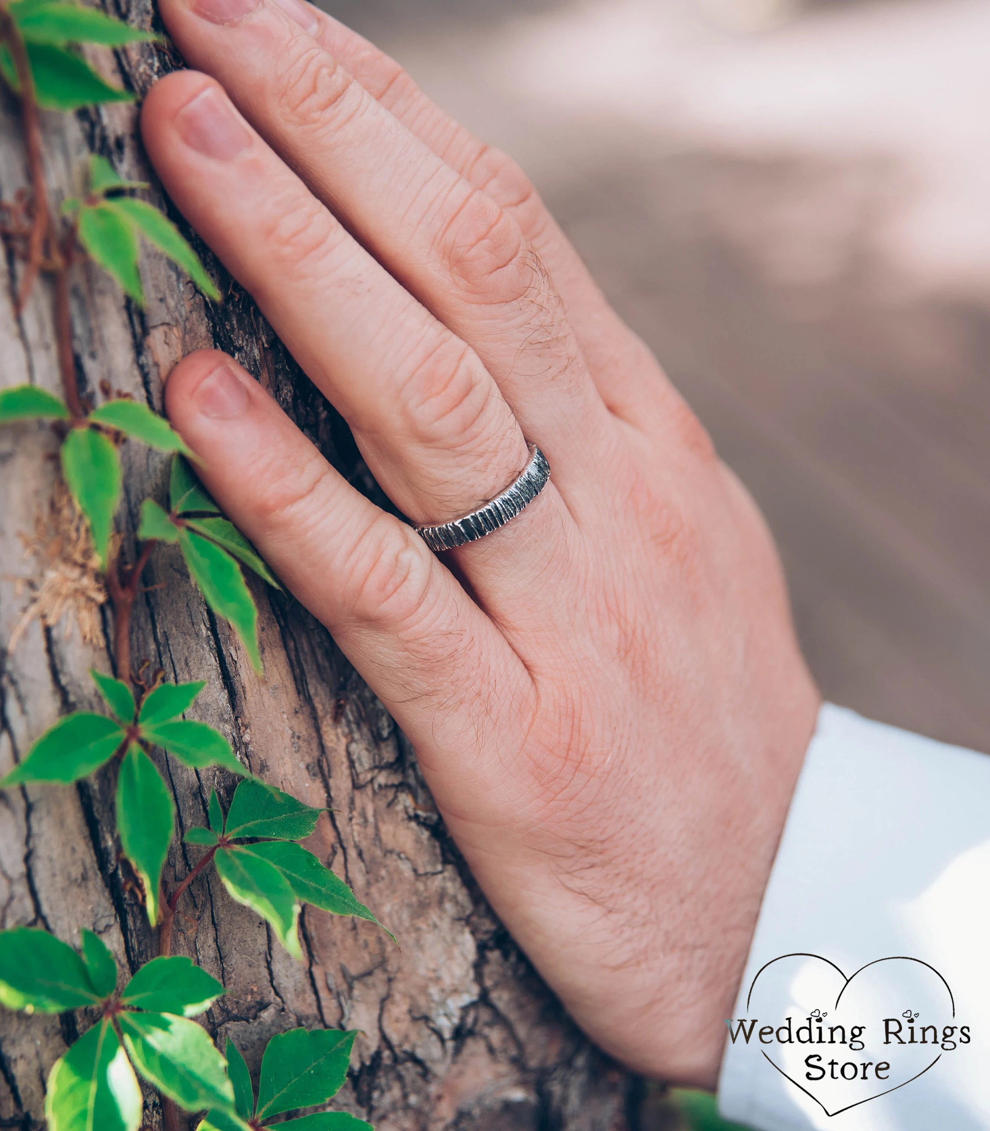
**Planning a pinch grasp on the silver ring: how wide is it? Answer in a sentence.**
A gripper closing on the silver ring needs an opening of about 4 mm.

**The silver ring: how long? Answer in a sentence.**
The actual length of the silver ring is close to 21 mm.

